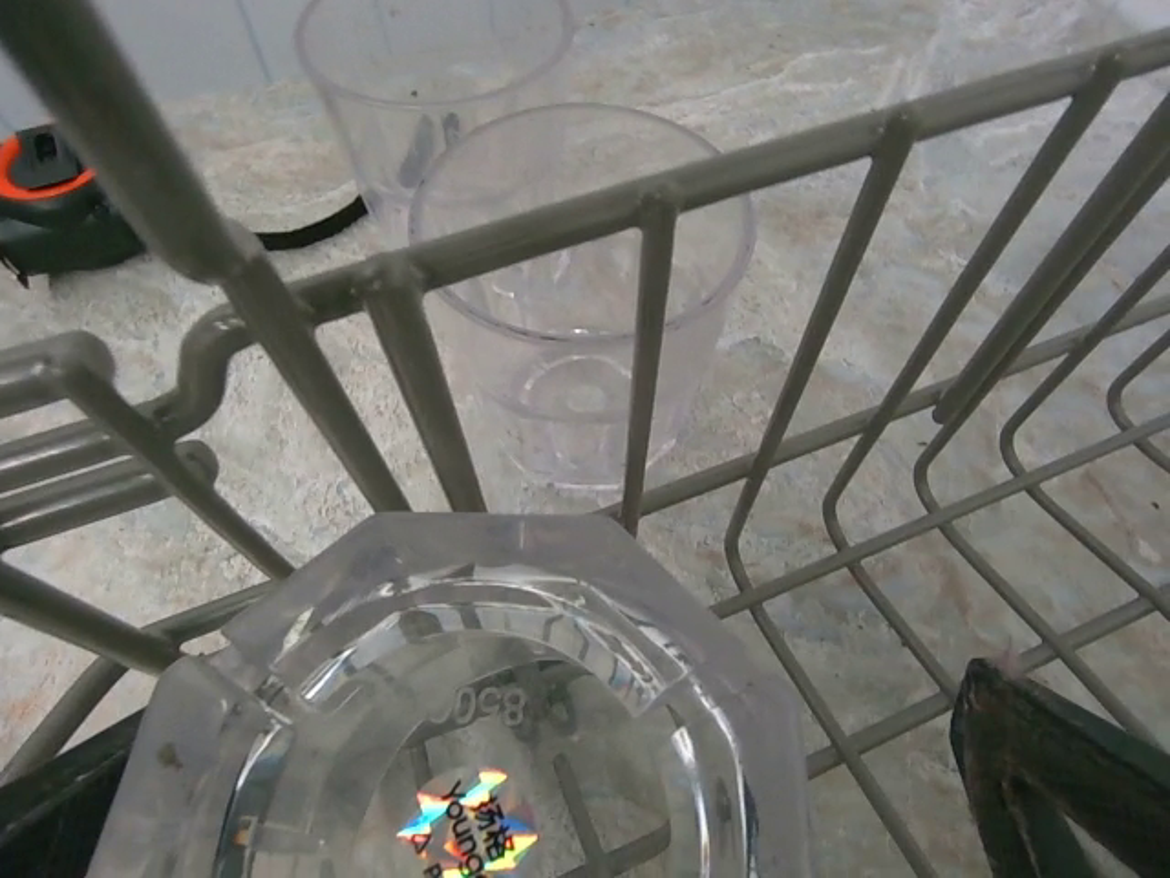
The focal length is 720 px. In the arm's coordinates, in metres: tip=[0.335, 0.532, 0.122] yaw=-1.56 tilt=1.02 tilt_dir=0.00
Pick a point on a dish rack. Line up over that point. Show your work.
Dish rack: at (388, 284)
Spot straight below the gripper: (602, 791)
Gap right in the image ≈ -0.021 m
Gap up in the image ≈ 0.027 m
Image right, in the arm's axes = (cos(yaw), sin(yaw)) = (cos(-1.56), sin(-1.56)) = (0.011, -1.000)
Image up, in the arm's axes = (-sin(yaw), cos(yaw)) = (1.000, 0.011)
Move = gap right · image right + gap up · image up = -0.021 · (0.011, -1.000) + 0.027 · (1.000, 0.011) = (0.027, 0.021) m
Goal = tip + move = (0.335, 0.532) + (0.027, 0.021) = (0.362, 0.553) m
Length of the move = √(0.027² + 0.021²) = 0.034 m
Lined up before moving (within 0.02 m)? 0.034 ≥ 0.02, so no
